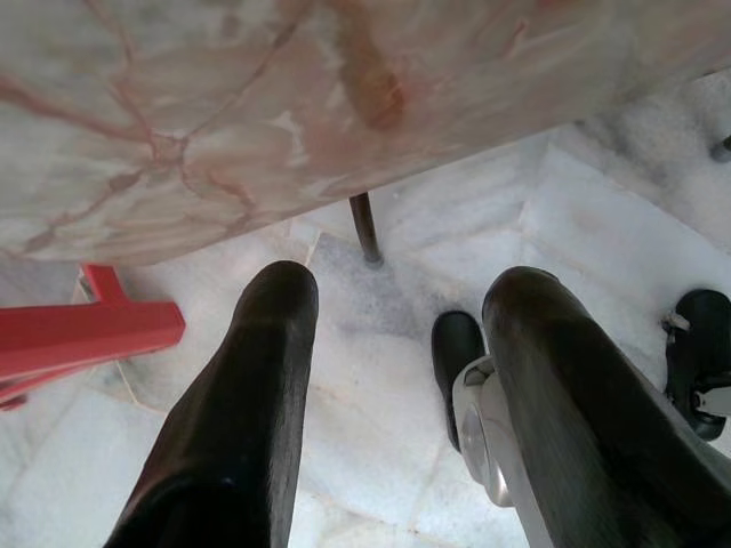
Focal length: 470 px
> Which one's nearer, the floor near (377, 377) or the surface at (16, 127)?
the surface at (16, 127)
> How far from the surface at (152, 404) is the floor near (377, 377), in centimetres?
approx. 34.8 centimetres
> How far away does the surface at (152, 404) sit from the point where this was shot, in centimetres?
approx. 70.1 centimetres
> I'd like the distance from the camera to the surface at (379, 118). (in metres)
approx. 0.228 metres
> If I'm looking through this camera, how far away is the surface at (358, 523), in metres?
approx. 0.665 metres
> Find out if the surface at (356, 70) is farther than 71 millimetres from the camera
yes
